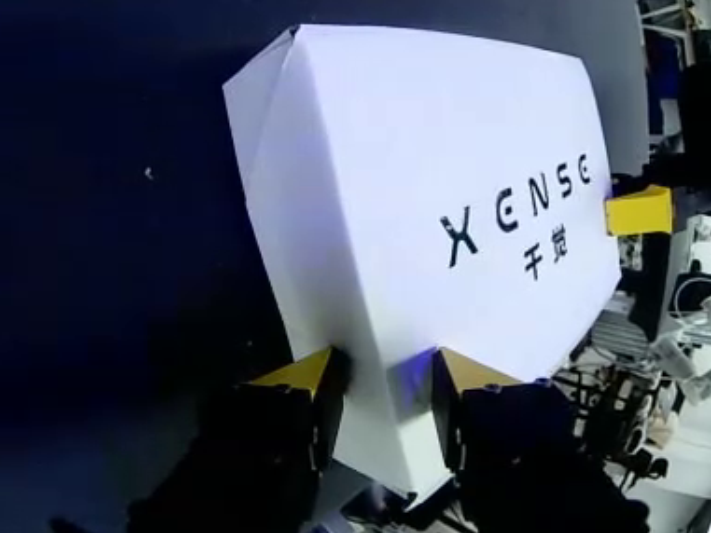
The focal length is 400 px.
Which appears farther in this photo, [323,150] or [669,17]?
[669,17]

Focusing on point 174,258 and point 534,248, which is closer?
point 174,258

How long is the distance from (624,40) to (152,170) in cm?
57.4

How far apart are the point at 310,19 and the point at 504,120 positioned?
0.257ft

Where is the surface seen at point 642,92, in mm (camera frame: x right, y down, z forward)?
(465, -268, 467)

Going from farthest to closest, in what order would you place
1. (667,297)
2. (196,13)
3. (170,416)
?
1. (667,297)
2. (170,416)
3. (196,13)

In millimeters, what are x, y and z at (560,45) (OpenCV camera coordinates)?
(162, -171, 244)

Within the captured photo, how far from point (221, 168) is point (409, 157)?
59 millimetres

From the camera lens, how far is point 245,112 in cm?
10.1

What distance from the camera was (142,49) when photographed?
0.090 m

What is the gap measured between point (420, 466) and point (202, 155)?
117 millimetres

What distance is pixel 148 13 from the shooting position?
3.42 inches

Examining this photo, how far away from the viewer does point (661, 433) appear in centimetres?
335.2

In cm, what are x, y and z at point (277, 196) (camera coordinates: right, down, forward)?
(-2.1, -1.9, 10.4)

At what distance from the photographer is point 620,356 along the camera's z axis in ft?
5.495

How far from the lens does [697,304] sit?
1402 millimetres

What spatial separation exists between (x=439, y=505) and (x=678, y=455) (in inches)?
200.42

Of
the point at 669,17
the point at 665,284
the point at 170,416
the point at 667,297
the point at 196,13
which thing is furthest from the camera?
the point at 669,17

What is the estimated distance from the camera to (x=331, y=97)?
82 millimetres

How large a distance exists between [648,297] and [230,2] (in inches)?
58.49

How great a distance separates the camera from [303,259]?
4.21 inches

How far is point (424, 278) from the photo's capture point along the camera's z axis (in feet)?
0.343

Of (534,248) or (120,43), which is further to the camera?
(534,248)
